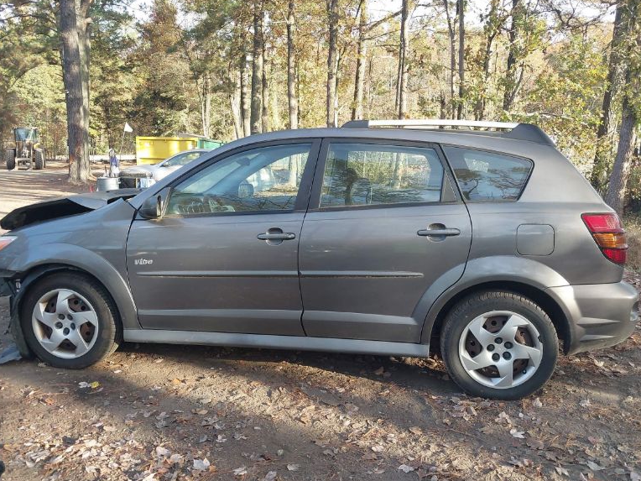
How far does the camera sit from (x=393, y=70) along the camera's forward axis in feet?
144

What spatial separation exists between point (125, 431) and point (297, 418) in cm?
107

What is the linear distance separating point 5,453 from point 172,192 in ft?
6.51

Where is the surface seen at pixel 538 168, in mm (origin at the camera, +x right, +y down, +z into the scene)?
(1508, -500, 3661)

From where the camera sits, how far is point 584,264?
11.4 feet

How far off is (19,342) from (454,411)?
3319 millimetres

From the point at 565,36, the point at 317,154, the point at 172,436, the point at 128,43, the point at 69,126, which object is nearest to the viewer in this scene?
the point at 172,436

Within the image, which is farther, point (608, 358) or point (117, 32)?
point (117, 32)

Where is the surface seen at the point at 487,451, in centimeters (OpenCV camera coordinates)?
(98, 124, 309)

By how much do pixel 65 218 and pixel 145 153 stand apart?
2314 centimetres

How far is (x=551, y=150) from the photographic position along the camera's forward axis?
12.3 feet

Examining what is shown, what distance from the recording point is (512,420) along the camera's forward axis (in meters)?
3.42

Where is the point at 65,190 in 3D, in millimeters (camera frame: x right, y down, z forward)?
(-9354, -1843, 19220)

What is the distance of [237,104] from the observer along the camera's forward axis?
4739 cm

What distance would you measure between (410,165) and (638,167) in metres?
8.11

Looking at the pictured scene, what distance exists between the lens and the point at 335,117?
22538mm

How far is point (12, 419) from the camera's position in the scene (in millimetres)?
3382

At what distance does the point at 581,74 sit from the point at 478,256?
8.20 m

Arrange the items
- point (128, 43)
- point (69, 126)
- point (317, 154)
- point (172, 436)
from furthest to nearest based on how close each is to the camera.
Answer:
point (128, 43), point (69, 126), point (317, 154), point (172, 436)

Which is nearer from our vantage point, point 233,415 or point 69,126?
point 233,415

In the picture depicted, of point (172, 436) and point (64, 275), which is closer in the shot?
point (172, 436)

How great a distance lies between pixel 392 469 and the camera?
2915mm

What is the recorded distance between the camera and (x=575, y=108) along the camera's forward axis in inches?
402
